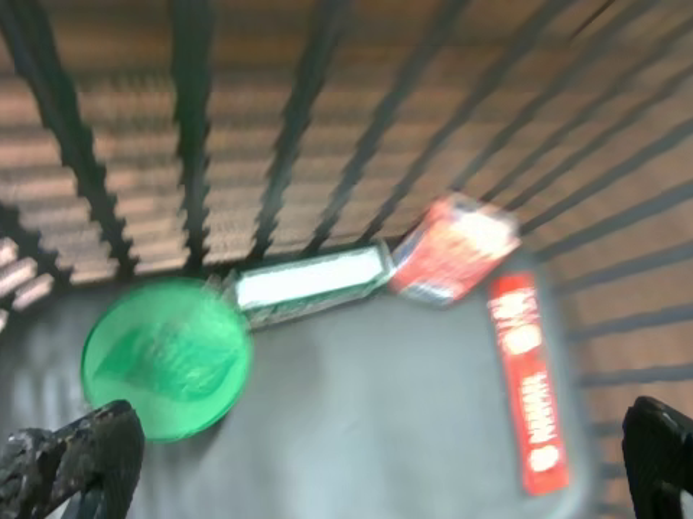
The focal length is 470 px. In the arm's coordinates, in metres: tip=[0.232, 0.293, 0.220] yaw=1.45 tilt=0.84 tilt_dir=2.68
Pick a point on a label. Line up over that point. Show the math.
Label: pixel (514, 297)
Where the gripper would land: (262, 417)
Gap right in the image ≈ 0.176 m
Gap up in the image ≈ 0.086 m
Image right, in the arm's axes = (cos(yaw), sin(yaw)) = (cos(1.45), sin(1.45)) = (0.121, 0.993)
Image up, in the arm's axes = (-sin(yaw), cos(yaw)) = (-0.993, 0.121)
Move = gap right · image right + gap up · image up = 0.176 · (0.121, 0.993) + 0.086 · (-0.993, 0.121) = (-0.064, 0.185) m
Goal = tip + move = (0.232, 0.293) + (-0.064, 0.185) = (0.168, 0.478) m
Distance to move = √((-0.064)² + 0.185²) = 0.196 m
Already lined up (within 0.02 m)? 0.196 ≥ 0.02, so no
